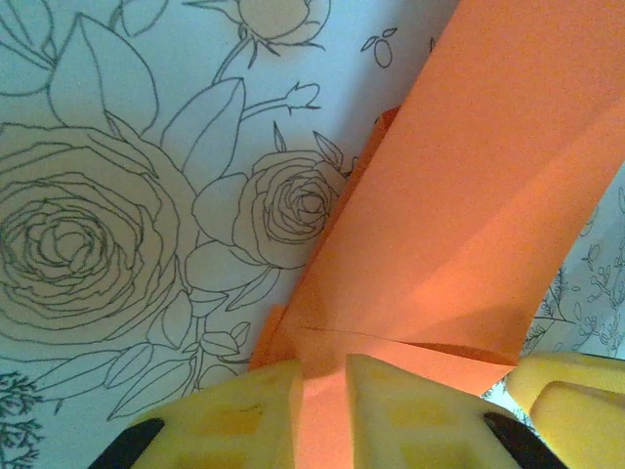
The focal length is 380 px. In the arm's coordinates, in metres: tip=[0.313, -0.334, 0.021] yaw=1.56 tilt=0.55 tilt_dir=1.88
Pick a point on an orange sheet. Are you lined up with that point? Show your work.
Orange sheet: pixel (443, 249)
Going straight down, the gripper lands at: (321, 372)
Offset right in the image ≈ 0.036 m
Offset up in the image ≈ 0.026 m
Image right, in the arm's axes = (cos(yaw), sin(yaw)) = (cos(1.56), sin(1.56)) = (0.011, 1.000)
Image up, in the arm's axes = (-sin(yaw), cos(yaw)) = (-1.000, 0.011)
Move = offset right * image right + offset up * image up = 0.036 * (0.011, 1.000) + 0.026 * (-1.000, 0.011) = (-0.026, 0.036) m
Target = tip + move = (0.313, -0.334) + (-0.026, 0.036) = (0.287, -0.298) m
Length of the move = sqrt((-0.026)^2 + 0.036^2) = 0.044 m
Lined up (within 0.02 m)? 0.044 >= 0.02, so no
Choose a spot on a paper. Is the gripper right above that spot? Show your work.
Paper: pixel (183, 139)
Going straight down, the gripper lands at: (321, 372)
Offset right in the image ≈ -0.027 m
Offset up in the image ≈ 0.057 m
Image right, in the arm's axes = (cos(yaw), sin(yaw)) = (cos(1.56), sin(1.56)) = (0.011, 1.000)
Image up, in the arm's axes = (-sin(yaw), cos(yaw)) = (-1.000, 0.011)
Move = offset right * image right + offset up * image up = -0.027 * (0.011, 1.000) + 0.057 * (-1.000, 0.011) = (-0.057, -0.026) m
Target = tip + move = (0.313, -0.334) + (-0.057, -0.026) = (0.256, -0.360) m
Length of the move = sqrt((-0.057)^2 + (-0.026)^2) = 0.063 m
Lined up (within 0.02 m)? 0.063 >= 0.02, so no
